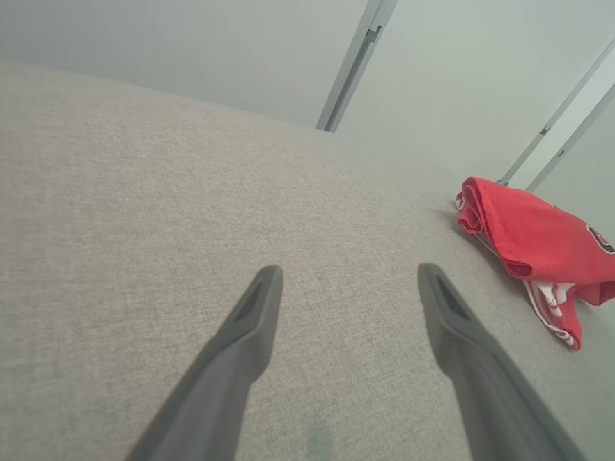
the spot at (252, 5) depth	0.611 meters
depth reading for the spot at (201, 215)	0.214 meters
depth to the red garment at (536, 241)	0.322 meters
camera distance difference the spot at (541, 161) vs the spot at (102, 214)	1.013 meters
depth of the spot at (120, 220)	0.187 meters
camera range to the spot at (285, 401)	0.146 meters
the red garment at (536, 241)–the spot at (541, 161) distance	1.129 meters
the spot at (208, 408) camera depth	0.067 meters
